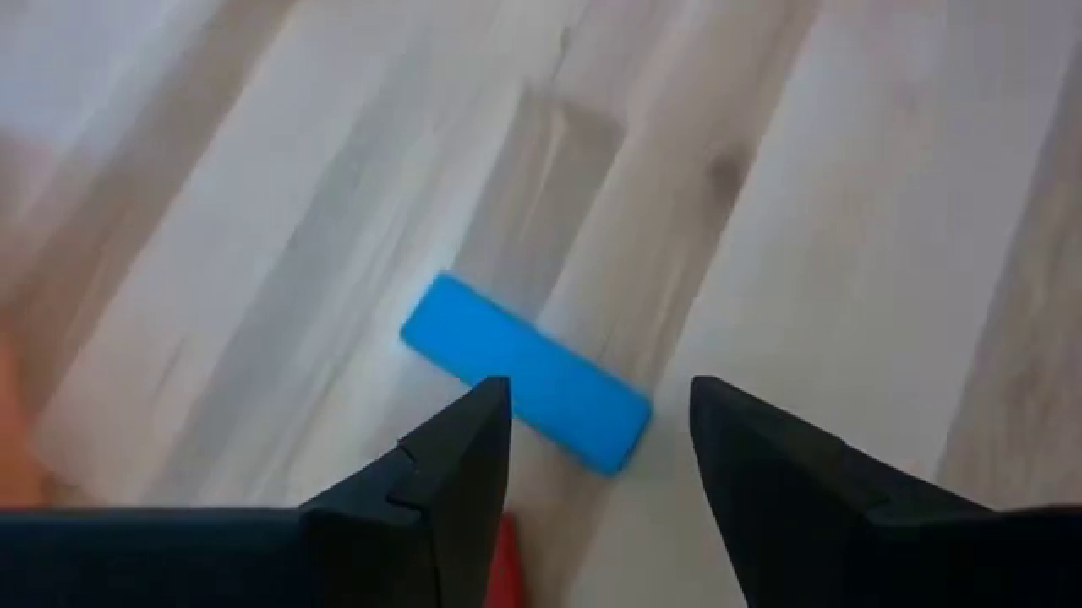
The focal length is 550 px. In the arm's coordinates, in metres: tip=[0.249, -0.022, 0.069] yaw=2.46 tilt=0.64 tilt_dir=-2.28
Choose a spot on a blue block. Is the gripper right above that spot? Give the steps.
Blue block: at (526, 372)
Where the gripper would land: (579, 424)
Gap right in the image ≈ -0.016 m
Gap up in the image ≈ 0.014 m
Image right, in the arm's axes = (cos(yaw), sin(yaw)) = (cos(2.46), sin(2.46)) = (-0.777, 0.630)
Image up, in the arm's axes = (-sin(yaw), cos(yaw)) = (-0.630, -0.777)
Move = gap right × image right + gap up × image up = -0.016 × (-0.777, 0.630) + 0.014 × (-0.630, -0.777) = (0.004, -0.021) m
Target = tip + move = (0.249, -0.022) + (0.004, -0.021) = (0.253, -0.043) m
Distance to move = √(0.004² + (-0.021)²) = 0.021 m
Lined up (within 0.02 m)? 0.021 ≥ 0.02, so no
